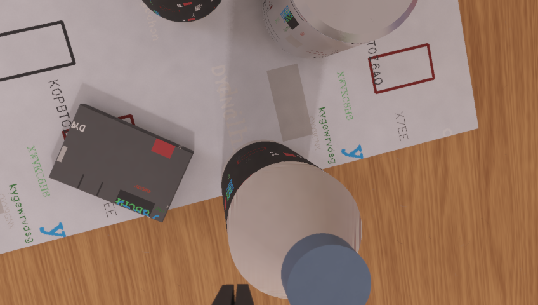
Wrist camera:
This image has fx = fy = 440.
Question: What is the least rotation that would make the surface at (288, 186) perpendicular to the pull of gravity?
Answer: 63°

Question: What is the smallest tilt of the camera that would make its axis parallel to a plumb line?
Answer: 11°

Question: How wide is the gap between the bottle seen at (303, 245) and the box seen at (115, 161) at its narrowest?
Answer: 25mm

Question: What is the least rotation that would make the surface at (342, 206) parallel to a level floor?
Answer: 63°

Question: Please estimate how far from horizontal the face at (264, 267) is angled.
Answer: 63°

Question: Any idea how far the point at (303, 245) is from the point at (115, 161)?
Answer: 201mm

